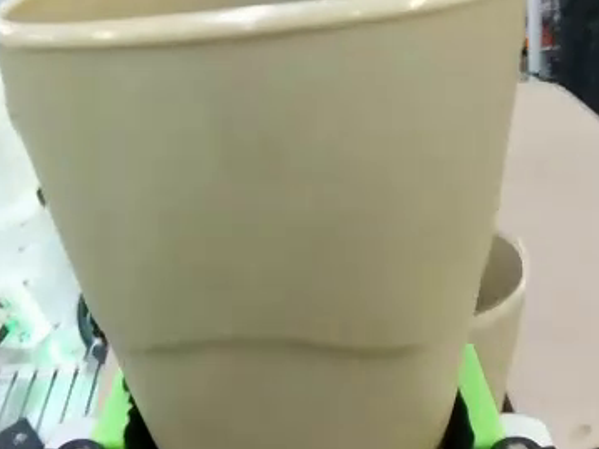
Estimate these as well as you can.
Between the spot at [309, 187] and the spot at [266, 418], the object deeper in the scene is the spot at [266, 418].
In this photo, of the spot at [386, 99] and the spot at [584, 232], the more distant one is the spot at [584, 232].
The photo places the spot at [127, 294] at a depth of 7.6 cm.
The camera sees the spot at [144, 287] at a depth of 7.4 cm.
